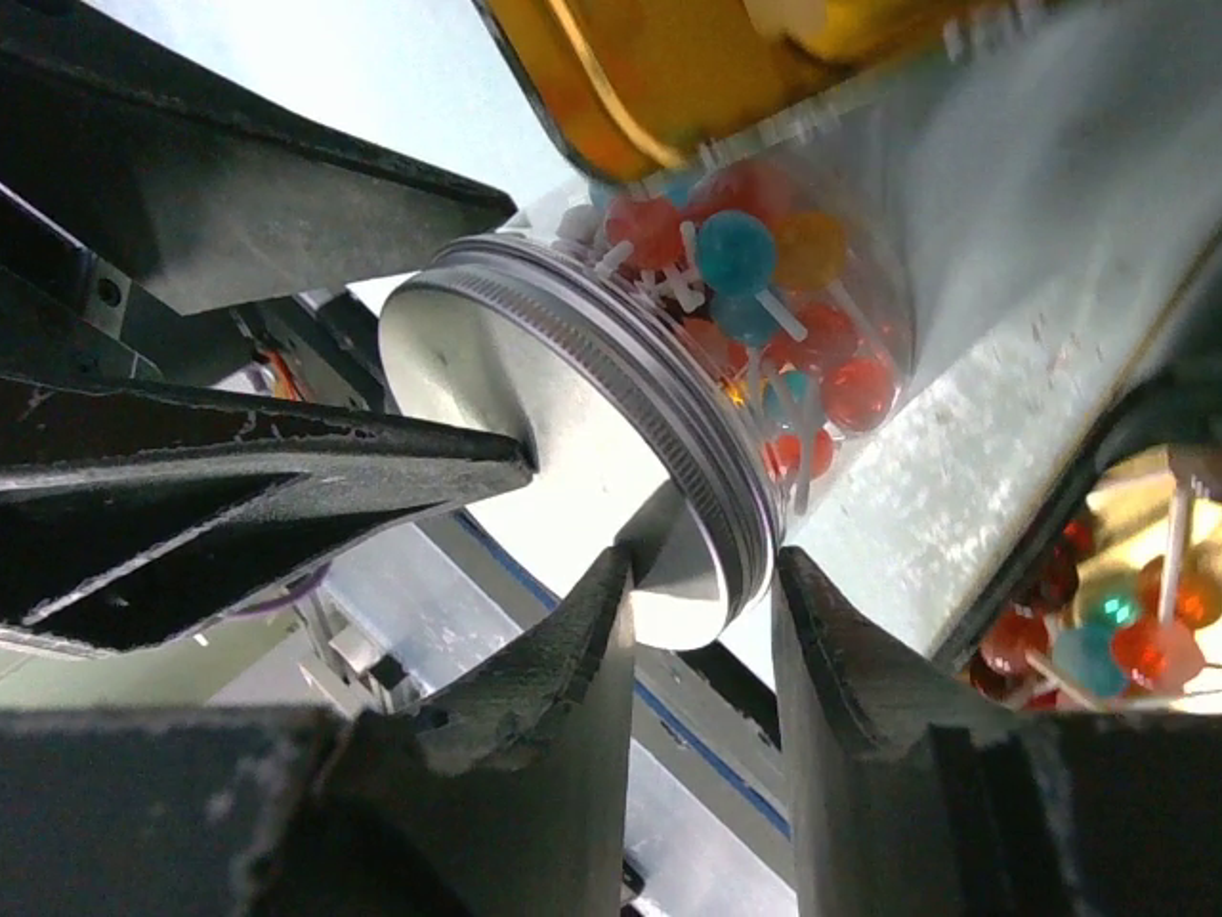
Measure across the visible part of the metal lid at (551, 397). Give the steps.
True size ≈ 7.1 cm
Endpoints: (438, 263), (735, 614)
Size in the image = √((735 − 438)² + (614 − 263)²) = 460 px
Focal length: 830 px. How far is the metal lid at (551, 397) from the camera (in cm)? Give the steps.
Distance = focal length × true size / size in the image = 830 × 7.1 / 460 = 12.8 cm
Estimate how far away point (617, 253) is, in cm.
12.6
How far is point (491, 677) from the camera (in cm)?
8.8
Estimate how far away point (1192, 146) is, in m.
0.109
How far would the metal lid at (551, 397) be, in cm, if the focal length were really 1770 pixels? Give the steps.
Distance = focal length × true size / size in the image = 1770 × 7.1 / 460 = 27.3 cm
